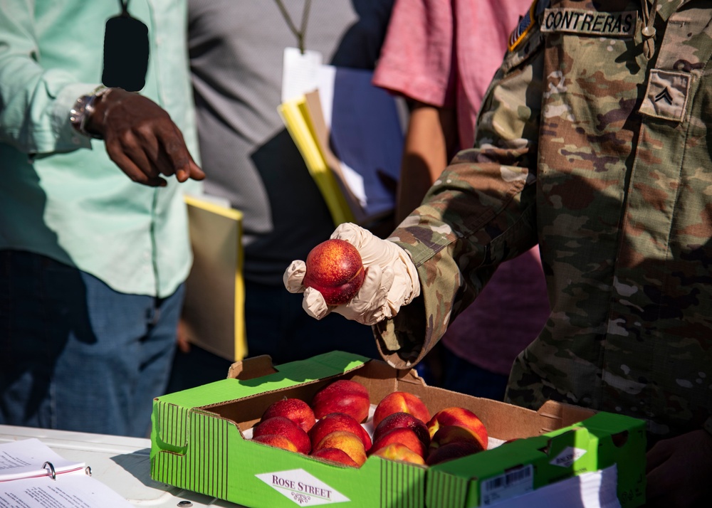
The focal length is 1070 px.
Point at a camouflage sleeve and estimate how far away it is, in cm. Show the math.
Pixel: (473, 211)
Edges: (402, 368), (539, 35)
Apparent span = sqrt((539 - 402)^2 + (368 - 35)^2) = 360 px
Real span: about 43.4 cm
Distance = focal length * real span / apparent span = 1070 * 43.4 / 360 = 129.0 cm
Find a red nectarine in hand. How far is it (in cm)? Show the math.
Pixel: (334, 271)
Edges: (327, 240), (342, 303)
Apparent span = sqrt((342 - 327)^2 + (303 - 240)^2) = 65 px
Real span: about 6.9 cm
Distance = focal length * real span / apparent span = 1070 * 6.9 / 65 = 113.6 cm
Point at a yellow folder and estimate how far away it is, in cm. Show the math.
Pixel: (215, 279)
Edges: (211, 201), (219, 355)
Apparent span = sqrt((219 - 211)^2 + (355 - 201)^2) = 154 px
Real span: about 27.1 cm
Distance = focal length * real span / apparent span = 1070 * 27.1 / 154 = 188.3 cm
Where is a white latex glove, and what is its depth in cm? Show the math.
Pixel: (377, 282)
Edges: (287, 289), (416, 272)
Apparent span = sqrt((416 - 287)^2 + (289 - 272)^2) = 130 px
Real span: about 14.3 cm
Distance = focal length * real span / apparent span = 1070 * 14.3 / 130 = 117.7 cm
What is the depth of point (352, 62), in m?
1.935
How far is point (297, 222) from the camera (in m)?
1.927
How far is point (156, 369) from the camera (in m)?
1.877
